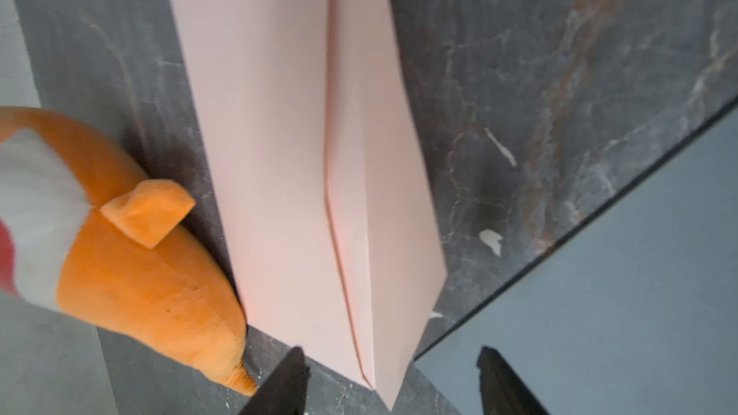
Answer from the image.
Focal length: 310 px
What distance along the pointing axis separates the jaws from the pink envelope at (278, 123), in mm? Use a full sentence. Depth-wise, along the approach, the pink envelope at (278, 123) lies in front of the fingers by 80 mm.
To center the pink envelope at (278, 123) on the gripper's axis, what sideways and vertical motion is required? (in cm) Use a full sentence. The sideways and vertical offset from the gripper's axis to the pink envelope at (278, 123) is 6 cm to the left and 5 cm up.
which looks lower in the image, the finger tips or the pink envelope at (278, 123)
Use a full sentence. The finger tips are lower in the image.
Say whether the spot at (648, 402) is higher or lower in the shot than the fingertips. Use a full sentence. The spot at (648, 402) is lower in the shot.
